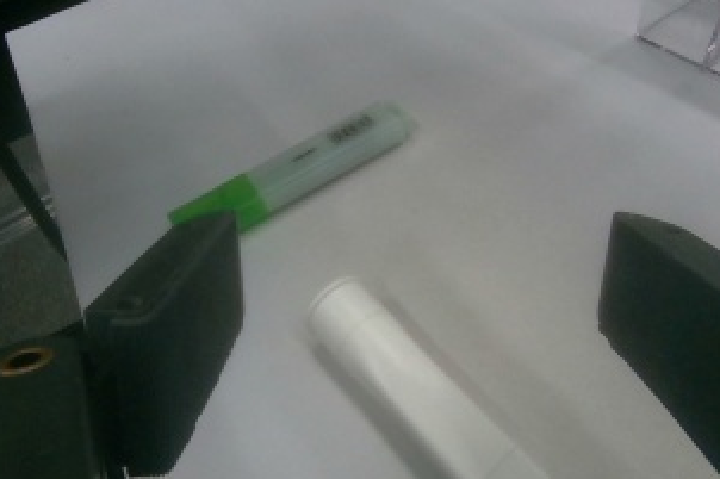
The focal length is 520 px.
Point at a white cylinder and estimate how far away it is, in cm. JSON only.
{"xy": [473, 451], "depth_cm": 14.3}
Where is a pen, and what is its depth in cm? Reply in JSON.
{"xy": [263, 189], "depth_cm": 22.9}
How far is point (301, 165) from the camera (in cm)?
23.5
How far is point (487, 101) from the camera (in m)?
0.27
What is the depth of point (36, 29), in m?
0.40
